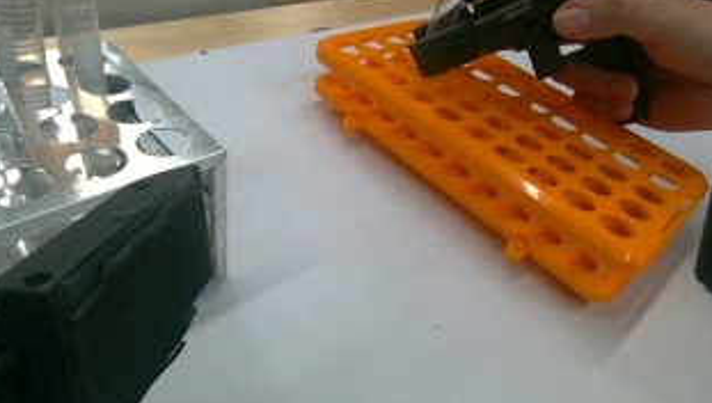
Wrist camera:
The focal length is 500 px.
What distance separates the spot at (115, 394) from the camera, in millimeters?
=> 70 mm
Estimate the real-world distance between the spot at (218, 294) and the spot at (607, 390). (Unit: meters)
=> 0.185 m
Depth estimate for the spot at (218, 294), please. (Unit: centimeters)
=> 23.4 cm
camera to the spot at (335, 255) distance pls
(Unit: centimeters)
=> 26.3 cm
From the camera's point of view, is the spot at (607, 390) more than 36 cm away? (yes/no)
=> No
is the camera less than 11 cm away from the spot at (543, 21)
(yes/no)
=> No
